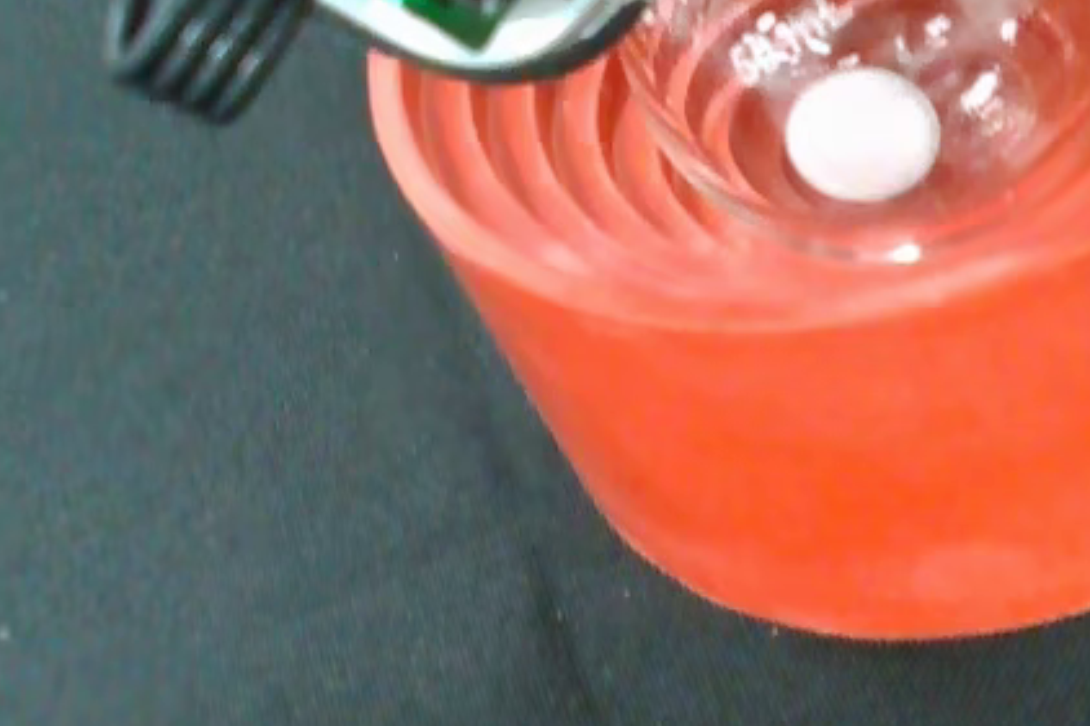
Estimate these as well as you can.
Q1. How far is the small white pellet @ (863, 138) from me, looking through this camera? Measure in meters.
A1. 0.144m

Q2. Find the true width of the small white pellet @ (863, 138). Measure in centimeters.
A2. 1.4cm

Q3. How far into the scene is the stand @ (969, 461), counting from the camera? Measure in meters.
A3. 0.132m

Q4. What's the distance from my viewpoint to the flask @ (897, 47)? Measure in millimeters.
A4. 146mm

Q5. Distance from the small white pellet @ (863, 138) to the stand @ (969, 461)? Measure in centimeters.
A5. 3.3cm

